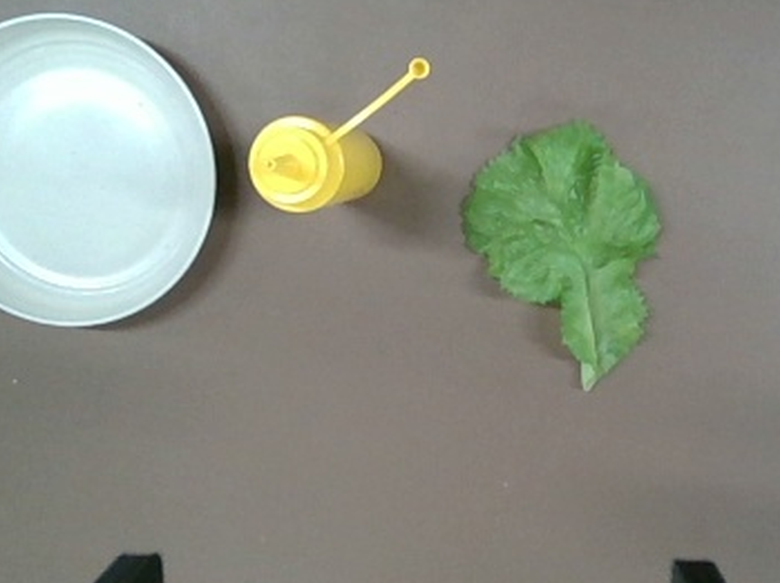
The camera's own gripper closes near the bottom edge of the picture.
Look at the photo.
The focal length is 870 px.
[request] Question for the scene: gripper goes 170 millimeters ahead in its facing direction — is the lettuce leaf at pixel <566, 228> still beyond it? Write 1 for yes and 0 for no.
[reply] 1
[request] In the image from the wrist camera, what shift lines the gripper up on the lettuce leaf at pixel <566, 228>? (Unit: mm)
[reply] Right 68 millimeters, up 38 millimeters.
